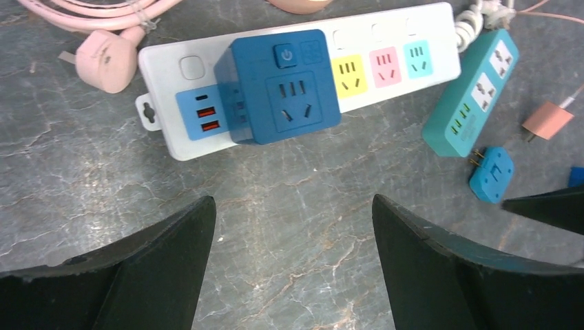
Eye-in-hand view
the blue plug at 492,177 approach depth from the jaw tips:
15cm.
